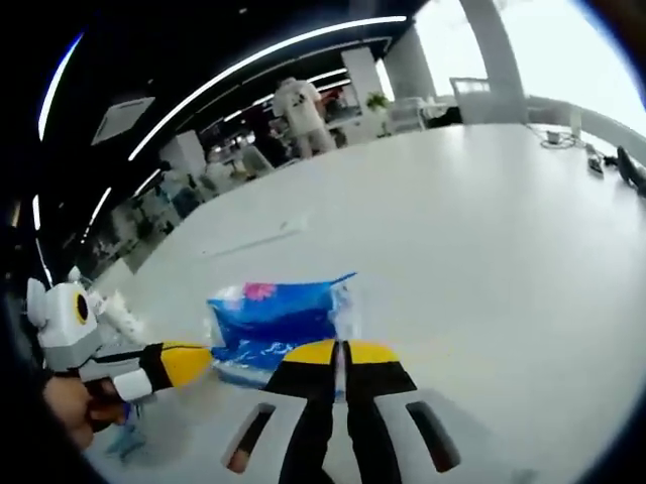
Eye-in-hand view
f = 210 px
Is the gap between the camera and the spot at x=240, y=266 smaller than 0.7 m?
yes
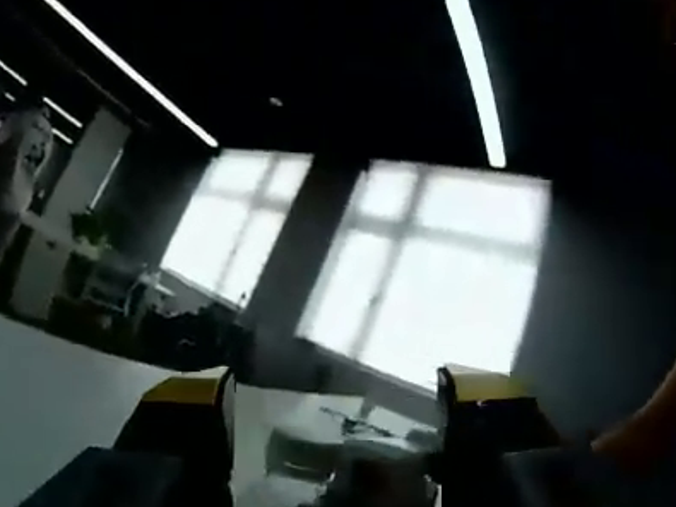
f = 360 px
Is the gap between the camera and the spot at x=257, y=155 smaller than 9 m?
yes
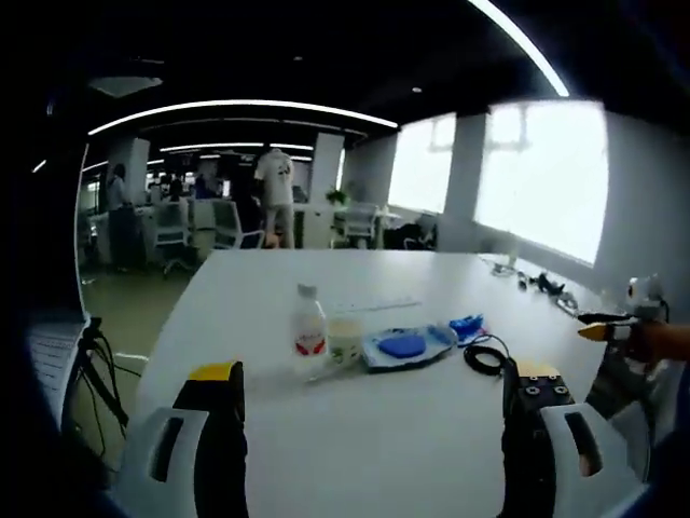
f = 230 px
Is the gap between the camera and the spot at x=291, y=198 smaller than 2 m?
no
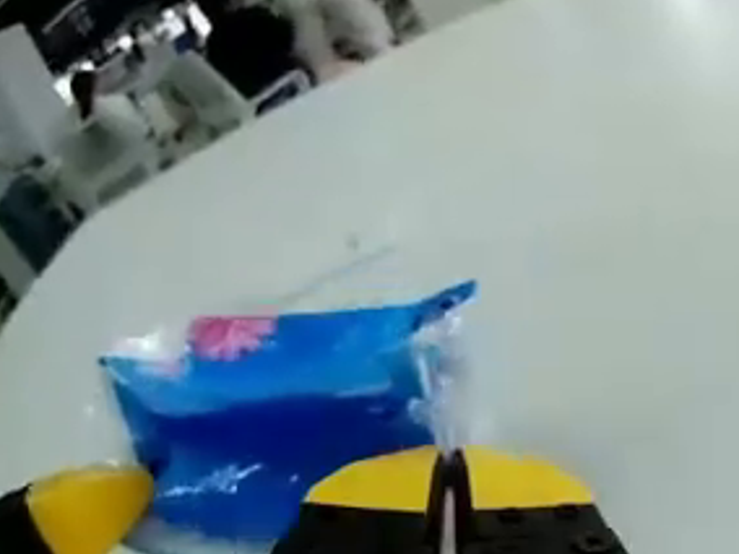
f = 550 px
Is the gap between the camera and the spot at x=37, y=375 smaller than 0.4 m?
no
